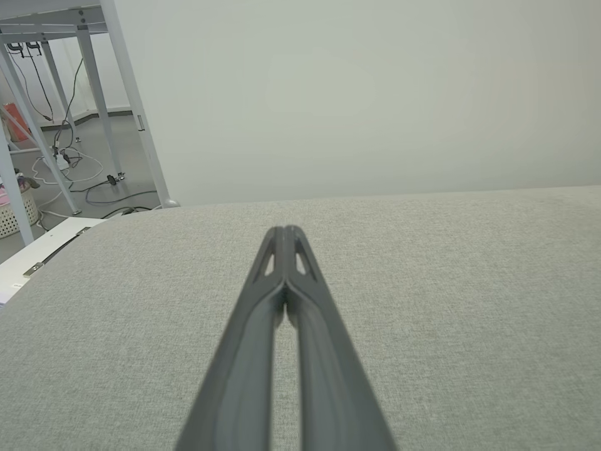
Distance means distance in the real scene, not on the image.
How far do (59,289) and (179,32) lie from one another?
1.619 ft

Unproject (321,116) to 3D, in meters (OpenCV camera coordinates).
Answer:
(0.043, -0.226, 0.626)

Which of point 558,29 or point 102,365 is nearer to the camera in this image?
point 102,365

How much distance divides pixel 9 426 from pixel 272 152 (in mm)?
589

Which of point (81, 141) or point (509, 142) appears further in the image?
point (81, 141)

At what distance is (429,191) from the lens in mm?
716

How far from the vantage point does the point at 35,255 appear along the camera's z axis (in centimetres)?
71.1

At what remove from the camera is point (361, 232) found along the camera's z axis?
1.255 ft

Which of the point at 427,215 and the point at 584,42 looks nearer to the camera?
the point at 427,215

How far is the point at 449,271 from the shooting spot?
0.32m

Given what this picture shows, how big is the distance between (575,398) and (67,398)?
0.37 m

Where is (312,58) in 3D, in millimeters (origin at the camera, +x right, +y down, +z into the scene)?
(23, -315, 565)

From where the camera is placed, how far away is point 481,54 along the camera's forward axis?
557 mm

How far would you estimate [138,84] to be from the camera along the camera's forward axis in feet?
1.96

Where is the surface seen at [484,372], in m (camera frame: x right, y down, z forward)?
(0.134, 0.107, 0.234)

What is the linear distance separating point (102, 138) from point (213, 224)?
2349mm

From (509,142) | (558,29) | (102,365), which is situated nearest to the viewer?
(102,365)

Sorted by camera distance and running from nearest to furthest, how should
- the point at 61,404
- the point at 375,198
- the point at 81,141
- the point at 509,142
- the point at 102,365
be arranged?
the point at 61,404 < the point at 102,365 < the point at 375,198 < the point at 509,142 < the point at 81,141

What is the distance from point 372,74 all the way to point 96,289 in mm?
573

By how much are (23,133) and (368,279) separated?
319.1cm

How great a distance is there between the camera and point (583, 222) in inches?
15.34

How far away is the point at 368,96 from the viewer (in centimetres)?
60.1

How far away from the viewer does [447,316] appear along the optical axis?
0.898ft
